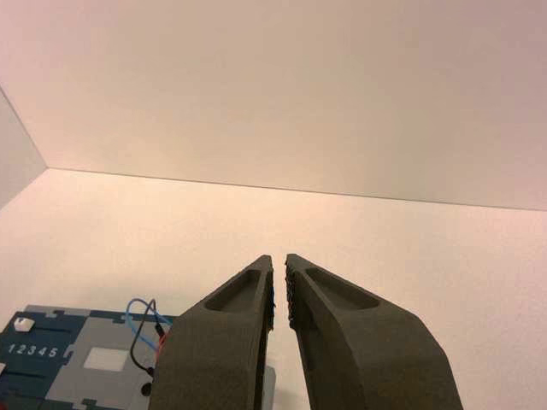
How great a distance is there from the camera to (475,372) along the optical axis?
0.433 metres

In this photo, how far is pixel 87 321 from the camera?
1.473 feet

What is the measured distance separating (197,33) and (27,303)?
20.38 inches

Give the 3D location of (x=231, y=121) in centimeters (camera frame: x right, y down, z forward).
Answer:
(-7.8, -15.2, 65.9)

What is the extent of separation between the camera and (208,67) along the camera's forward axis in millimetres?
600

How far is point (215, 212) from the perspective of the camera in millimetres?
693

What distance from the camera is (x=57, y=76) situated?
2.290ft

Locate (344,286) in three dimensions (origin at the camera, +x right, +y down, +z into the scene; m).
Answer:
(0.020, 0.023, 0.103)

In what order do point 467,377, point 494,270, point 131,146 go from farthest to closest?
1. point 131,146
2. point 494,270
3. point 467,377

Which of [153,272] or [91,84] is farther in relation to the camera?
[91,84]

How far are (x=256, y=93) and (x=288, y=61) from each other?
79 millimetres

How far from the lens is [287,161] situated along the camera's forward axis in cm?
68.7

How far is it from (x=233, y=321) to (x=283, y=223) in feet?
1.875

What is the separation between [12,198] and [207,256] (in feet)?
1.804

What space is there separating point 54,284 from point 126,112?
34.8cm

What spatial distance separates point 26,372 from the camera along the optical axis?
1.335 feet

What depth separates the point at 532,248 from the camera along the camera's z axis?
0.559m

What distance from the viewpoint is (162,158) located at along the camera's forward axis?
0.768 metres

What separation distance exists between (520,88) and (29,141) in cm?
98.7

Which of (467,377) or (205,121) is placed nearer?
(467,377)

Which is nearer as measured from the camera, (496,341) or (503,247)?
(496,341)

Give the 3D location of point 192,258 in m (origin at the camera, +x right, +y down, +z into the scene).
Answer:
(-0.137, 0.091, 0.613)

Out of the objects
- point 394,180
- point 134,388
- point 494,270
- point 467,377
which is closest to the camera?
point 134,388
